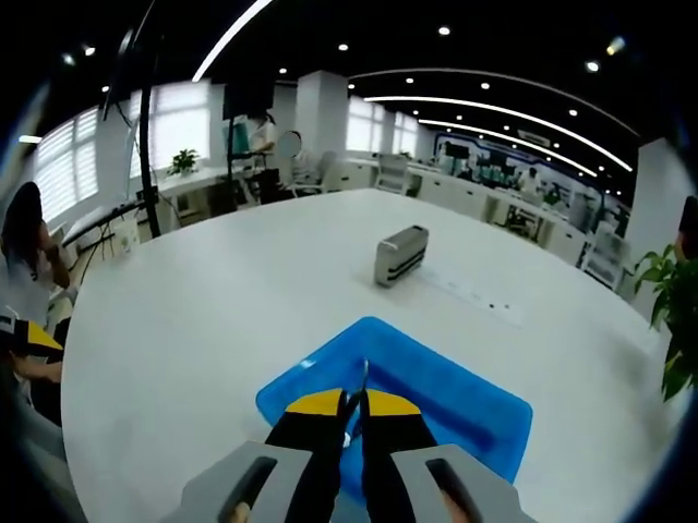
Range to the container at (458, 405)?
about 15.6 cm

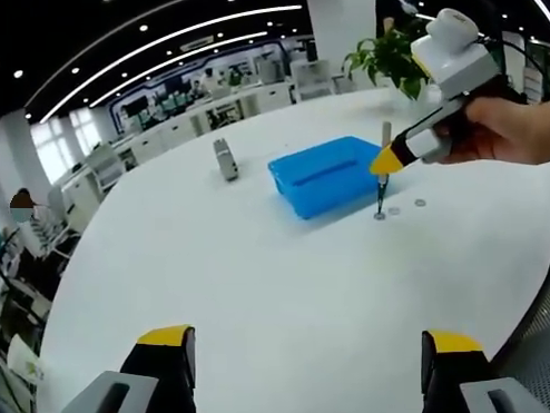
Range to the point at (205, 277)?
about 28.3 cm

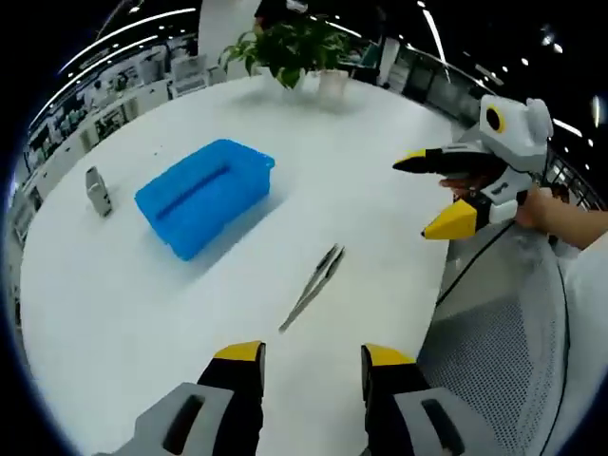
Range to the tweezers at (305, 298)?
about 20.4 cm

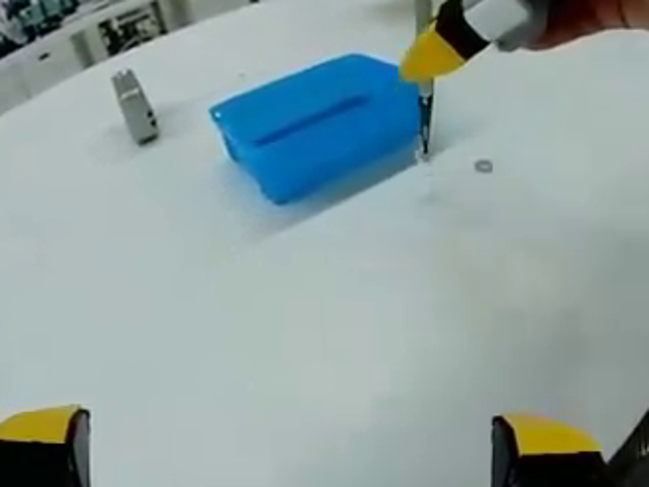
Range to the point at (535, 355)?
about 19.7 cm

